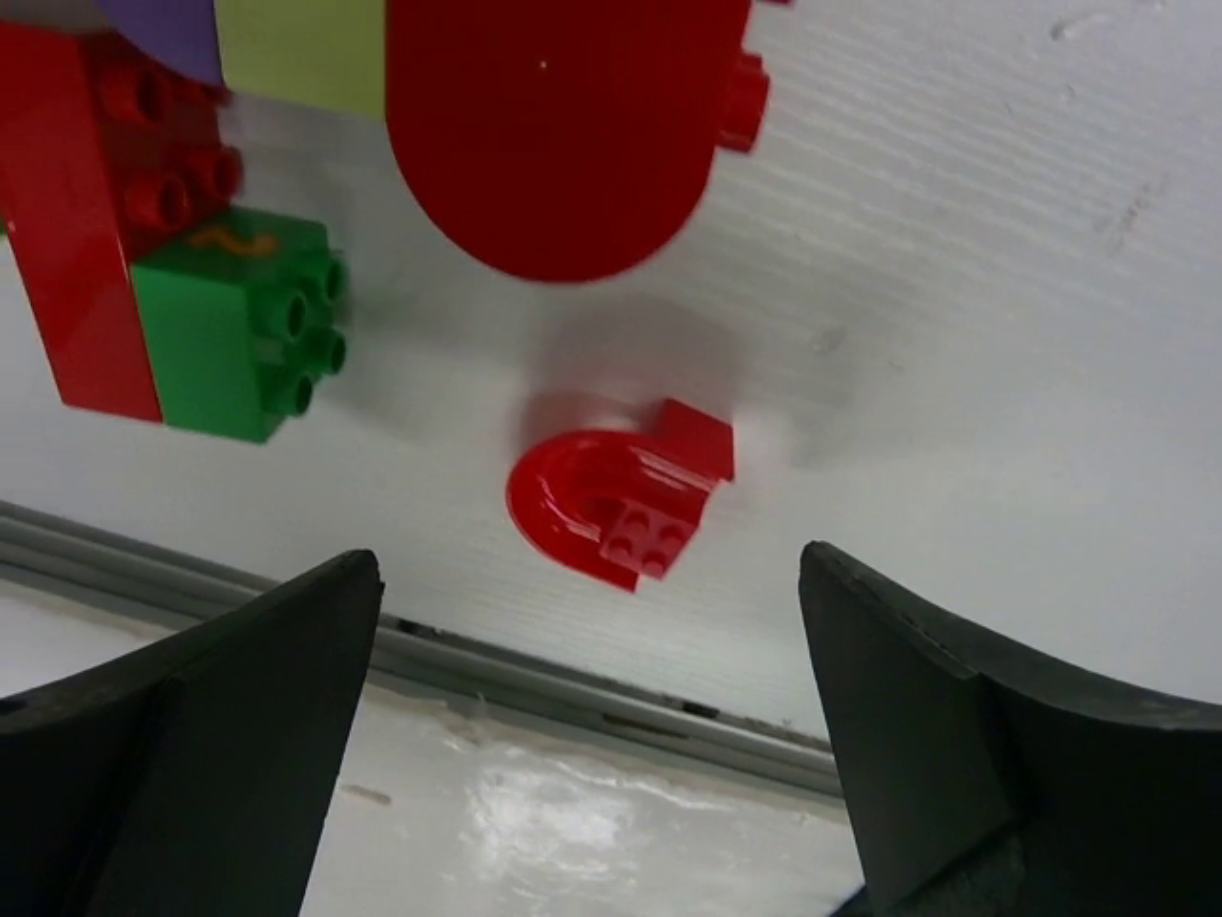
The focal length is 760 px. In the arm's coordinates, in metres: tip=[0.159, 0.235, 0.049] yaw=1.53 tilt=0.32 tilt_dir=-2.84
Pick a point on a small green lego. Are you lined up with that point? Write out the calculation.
Small green lego: pixel (239, 295)
Spot straight below the gripper: (597, 517)
Gap right in the picture: about -0.054 m
Gap up in the picture: about 0.056 m
Picture right, in the arm's axes = (cos(yaw), sin(yaw)) = (cos(1.53), sin(1.53)) = (0.041, 0.999)
Picture up, in the arm's axes = (-sin(yaw), cos(yaw)) = (-0.999, 0.041)
Move = gap right * picture right + gap up * picture up = -0.054 * (0.041, 0.999) + 0.056 * (-0.999, 0.041) = (-0.058, -0.052) m
New position = tip + move = (0.159, 0.235) + (-0.058, -0.052) = (0.101, 0.183) m
Distance to move = sqrt((-0.058)^2 + (-0.052)^2) = 0.078 m
Lined up (within 0.02 m)? 0.078 >= 0.02, so no
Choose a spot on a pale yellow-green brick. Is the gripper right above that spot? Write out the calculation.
Pale yellow-green brick: pixel (312, 52)
Spot straight below the gripper: (597, 517)
Gap right in the picture: about -0.026 m
Gap up in the picture: about 0.091 m
Picture right, in the arm's axes = (cos(yaw), sin(yaw)) = (cos(1.53), sin(1.53)) = (0.041, 0.999)
Picture up, in the arm's axes = (-sin(yaw), cos(yaw)) = (-0.999, 0.041)
Move = gap right * picture right + gap up * picture up = -0.026 * (0.041, 0.999) + 0.091 * (-0.999, 0.041) = (-0.092, -0.022) m
New position = tip + move = (0.159, 0.235) + (-0.092, -0.022) = (0.067, 0.213) m
Distance to move = sqrt((-0.092)^2 + (-0.022)^2) = 0.095 m
Lined up (within 0.02 m)? 0.095 >= 0.02, so no
